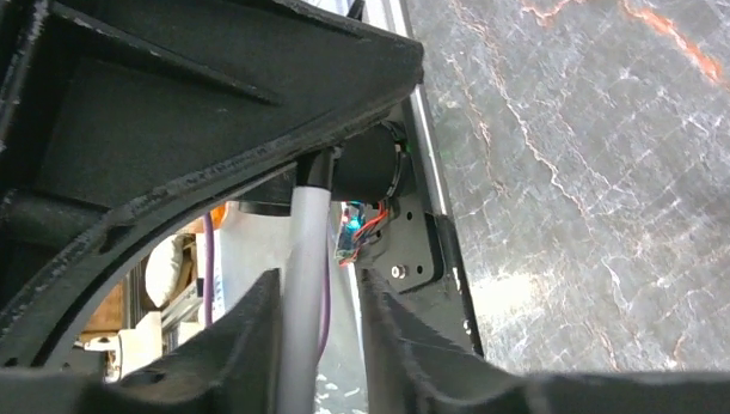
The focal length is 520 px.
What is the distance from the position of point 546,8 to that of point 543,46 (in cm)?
2.1

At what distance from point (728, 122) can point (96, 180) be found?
24.0cm

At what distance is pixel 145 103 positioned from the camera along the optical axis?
0.11 metres

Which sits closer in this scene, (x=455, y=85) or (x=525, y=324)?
(x=525, y=324)

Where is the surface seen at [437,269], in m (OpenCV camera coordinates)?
(0.049, 0.043, 0.355)

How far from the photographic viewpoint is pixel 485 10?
34.3 cm

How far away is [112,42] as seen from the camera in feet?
0.33

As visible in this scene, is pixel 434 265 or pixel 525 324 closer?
pixel 525 324

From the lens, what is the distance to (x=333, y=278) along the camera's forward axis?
47.5 cm

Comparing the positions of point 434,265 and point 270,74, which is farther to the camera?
point 434,265

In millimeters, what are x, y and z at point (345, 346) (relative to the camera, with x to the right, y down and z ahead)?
(-18, 122, 449)

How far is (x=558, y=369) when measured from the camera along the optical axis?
0.28 m

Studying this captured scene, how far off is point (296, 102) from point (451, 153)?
255 millimetres

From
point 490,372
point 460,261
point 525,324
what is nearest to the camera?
point 490,372

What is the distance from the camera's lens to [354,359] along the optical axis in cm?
43.9

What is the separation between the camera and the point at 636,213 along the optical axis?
0.25 meters

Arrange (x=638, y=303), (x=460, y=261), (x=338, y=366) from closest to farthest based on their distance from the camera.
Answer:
(x=638, y=303), (x=460, y=261), (x=338, y=366)

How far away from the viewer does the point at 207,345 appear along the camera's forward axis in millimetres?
87

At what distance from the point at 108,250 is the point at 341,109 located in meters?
0.06

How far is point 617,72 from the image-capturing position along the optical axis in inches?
10.47

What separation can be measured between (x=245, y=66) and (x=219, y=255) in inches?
26.38

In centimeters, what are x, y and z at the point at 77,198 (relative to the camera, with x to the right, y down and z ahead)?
(-5.9, -0.2, 10.2)

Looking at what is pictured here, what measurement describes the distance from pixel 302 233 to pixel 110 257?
1.67 inches
